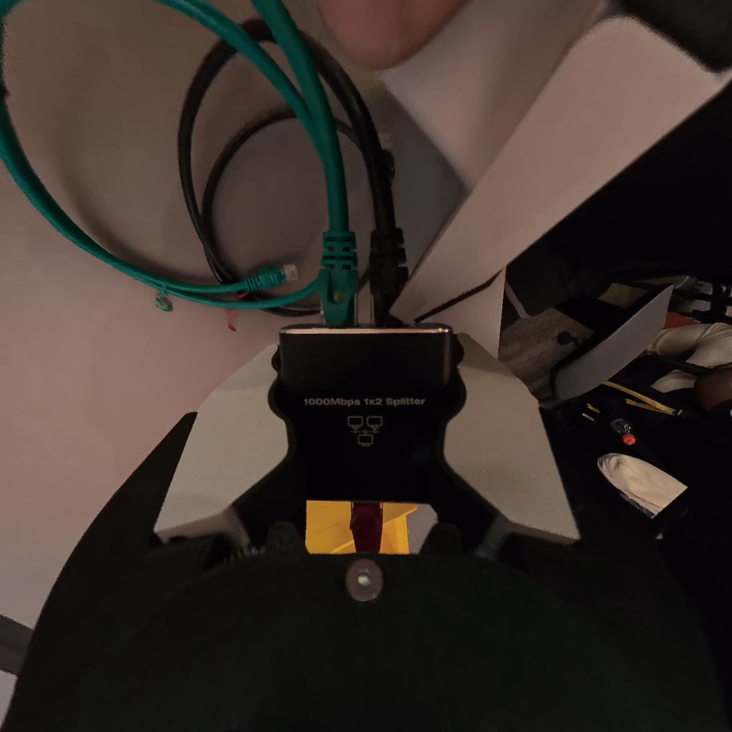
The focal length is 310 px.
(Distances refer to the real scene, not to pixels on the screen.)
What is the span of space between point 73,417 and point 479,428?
11.53 inches

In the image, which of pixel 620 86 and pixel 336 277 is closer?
pixel 620 86

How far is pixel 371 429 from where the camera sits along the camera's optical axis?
0.096 m

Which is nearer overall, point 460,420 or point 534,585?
point 534,585

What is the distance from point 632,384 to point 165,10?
1.855 m

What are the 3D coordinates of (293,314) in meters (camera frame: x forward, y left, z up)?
(0.264, 0.062, 0.044)

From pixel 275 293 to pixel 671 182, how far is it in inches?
12.91

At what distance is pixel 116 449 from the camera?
255mm

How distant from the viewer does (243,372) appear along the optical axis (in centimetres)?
10.3

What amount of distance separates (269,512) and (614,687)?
0.201ft

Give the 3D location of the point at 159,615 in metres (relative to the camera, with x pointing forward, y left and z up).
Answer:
(0.045, 0.030, -0.037)

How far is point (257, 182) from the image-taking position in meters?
0.214

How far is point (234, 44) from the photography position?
9.9 centimetres

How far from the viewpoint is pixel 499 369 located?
0.104 metres

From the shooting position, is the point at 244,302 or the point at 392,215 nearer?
the point at 392,215

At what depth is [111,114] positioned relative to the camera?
172 mm

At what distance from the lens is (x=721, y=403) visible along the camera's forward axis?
3.530 feet
